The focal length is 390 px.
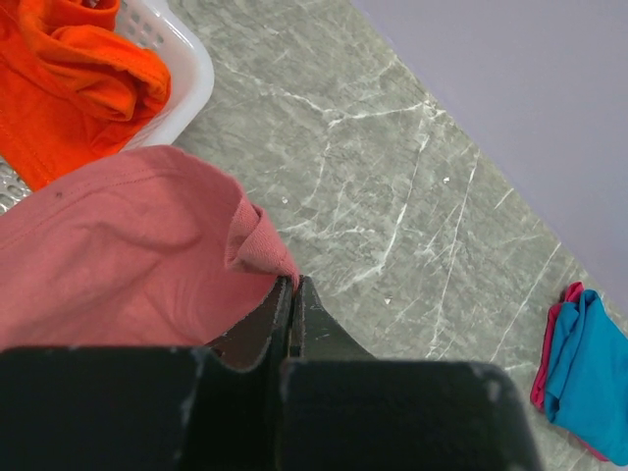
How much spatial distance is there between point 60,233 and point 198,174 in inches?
3.09

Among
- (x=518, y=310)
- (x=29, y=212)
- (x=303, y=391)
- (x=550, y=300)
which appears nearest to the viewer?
(x=303, y=391)

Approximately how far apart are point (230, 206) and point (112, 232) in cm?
6.5

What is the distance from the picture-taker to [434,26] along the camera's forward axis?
0.468m

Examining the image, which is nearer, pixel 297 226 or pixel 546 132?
pixel 297 226

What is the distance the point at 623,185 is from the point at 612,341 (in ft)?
0.854

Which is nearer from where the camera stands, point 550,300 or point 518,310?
point 518,310

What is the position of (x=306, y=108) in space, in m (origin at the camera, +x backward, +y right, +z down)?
(-0.440, -0.007, -0.149)

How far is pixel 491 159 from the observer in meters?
0.591

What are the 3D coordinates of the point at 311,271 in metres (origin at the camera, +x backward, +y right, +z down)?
(-0.423, -0.001, 0.036)

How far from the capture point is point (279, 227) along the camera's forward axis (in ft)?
1.342

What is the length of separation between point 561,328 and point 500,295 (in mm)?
123

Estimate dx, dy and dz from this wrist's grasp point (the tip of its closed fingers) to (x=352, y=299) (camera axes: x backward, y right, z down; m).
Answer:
(-0.296, 0.052, 0.054)

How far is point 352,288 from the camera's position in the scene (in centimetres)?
44.6

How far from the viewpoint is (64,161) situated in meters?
0.304

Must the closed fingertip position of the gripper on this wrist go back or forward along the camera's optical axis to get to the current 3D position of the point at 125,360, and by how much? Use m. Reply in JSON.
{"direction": "back", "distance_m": 0.116}

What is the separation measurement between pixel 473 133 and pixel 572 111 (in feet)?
0.423

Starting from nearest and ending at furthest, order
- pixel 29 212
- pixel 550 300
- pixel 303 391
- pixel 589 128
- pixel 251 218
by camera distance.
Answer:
pixel 303 391, pixel 251 218, pixel 29 212, pixel 589 128, pixel 550 300

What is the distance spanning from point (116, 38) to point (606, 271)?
31.54 inches

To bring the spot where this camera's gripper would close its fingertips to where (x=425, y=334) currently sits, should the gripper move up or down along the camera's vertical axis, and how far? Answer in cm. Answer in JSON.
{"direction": "down", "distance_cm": 10.6}

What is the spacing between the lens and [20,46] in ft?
0.964

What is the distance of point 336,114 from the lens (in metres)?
0.459

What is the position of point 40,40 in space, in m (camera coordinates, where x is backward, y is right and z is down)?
(-0.200, -0.143, -0.104)

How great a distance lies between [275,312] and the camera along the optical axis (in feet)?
0.338

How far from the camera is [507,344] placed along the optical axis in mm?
568

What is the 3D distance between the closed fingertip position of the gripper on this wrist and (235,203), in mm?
49

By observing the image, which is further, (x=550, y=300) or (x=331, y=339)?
(x=550, y=300)
